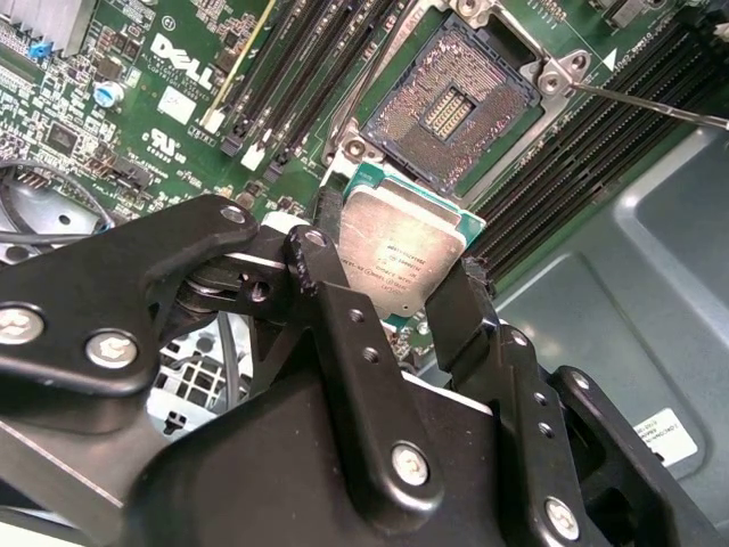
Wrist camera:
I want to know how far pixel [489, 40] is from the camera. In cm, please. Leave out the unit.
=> 17.5
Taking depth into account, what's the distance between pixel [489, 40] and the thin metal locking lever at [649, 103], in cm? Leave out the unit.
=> 6.3
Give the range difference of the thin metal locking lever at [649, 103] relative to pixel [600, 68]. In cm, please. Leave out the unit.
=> -2.5
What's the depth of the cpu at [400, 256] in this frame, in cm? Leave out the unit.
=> 14.7
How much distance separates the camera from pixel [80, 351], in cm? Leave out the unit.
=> 6.0
